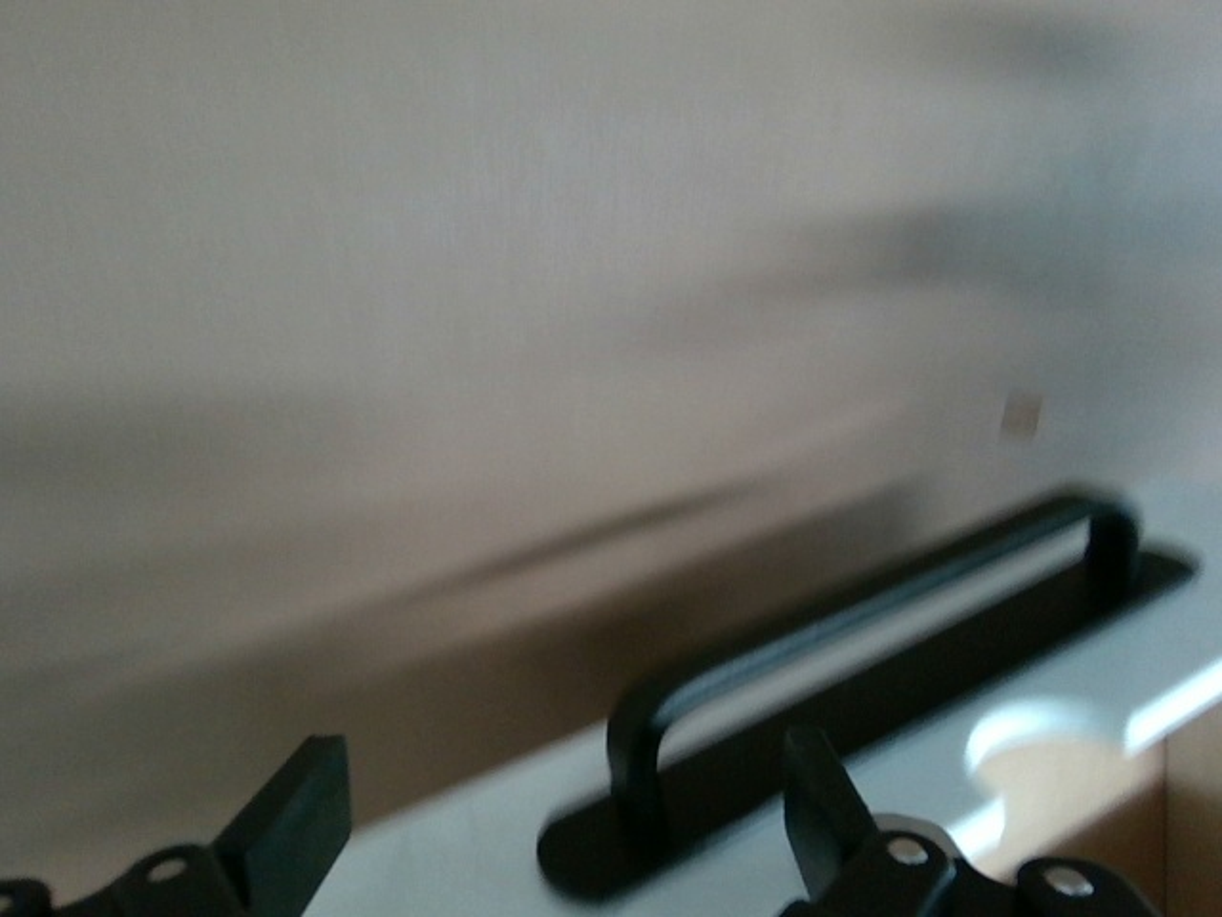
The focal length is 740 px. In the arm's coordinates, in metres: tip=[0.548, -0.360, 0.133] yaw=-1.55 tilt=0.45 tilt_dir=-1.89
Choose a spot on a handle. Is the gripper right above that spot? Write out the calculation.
Handle: pixel (684, 686)
Going straight down, the gripper lands at: (441, 552)
Gap right in the image ≈ 0.025 m
Gap up in the image ≈ 0.012 m, after correcting for the viewing angle (in raw pixels, the point is below the landing spot)
Image right, in the arm's axes = (cos(yaw), sin(yaw)) = (cos(-1.55), sin(-1.55)) = (0.021, -1.000)
Image up, in the arm's axes = (-sin(yaw), cos(yaw)) = (1.000, 0.021)
Move = gap right * image right + gap up * image up = 0.025 * (0.021, -1.000) + 0.012 * (1.000, 0.021) = (0.013, -0.025) m
Target = tip + move = (0.548, -0.360) + (0.013, -0.025) = (0.561, -0.385) m
Distance to move = sqrt(0.013^2 + (-0.025)^2) = 0.028 m
Lined up (within 0.02 m)? 0.028 >= 0.02, so no
